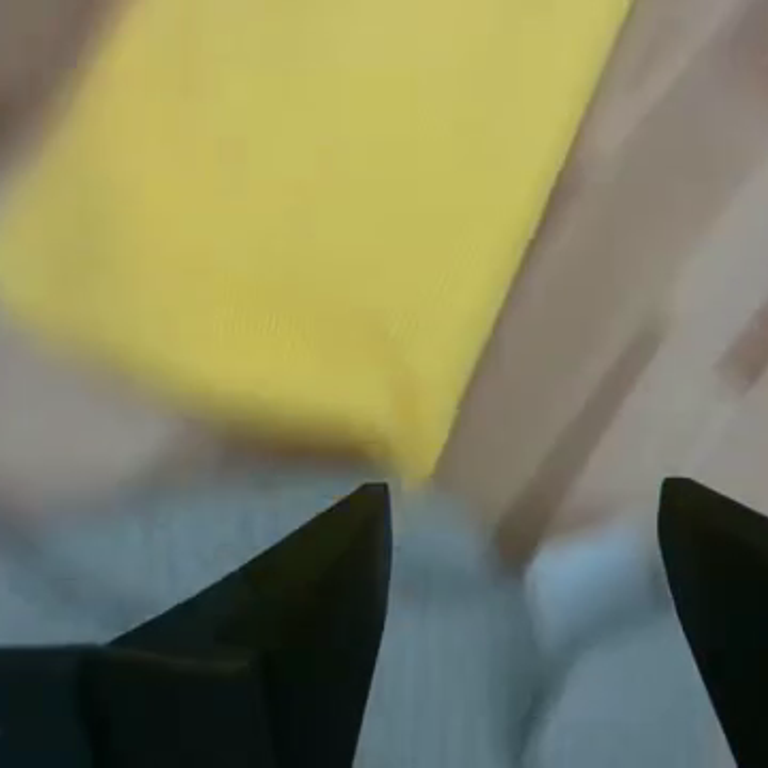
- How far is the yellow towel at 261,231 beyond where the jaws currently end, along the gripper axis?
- Around 0.113 m
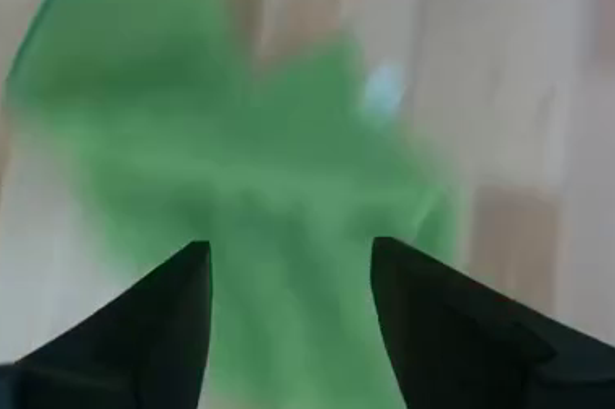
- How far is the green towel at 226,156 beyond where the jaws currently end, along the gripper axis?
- Around 0.187 m
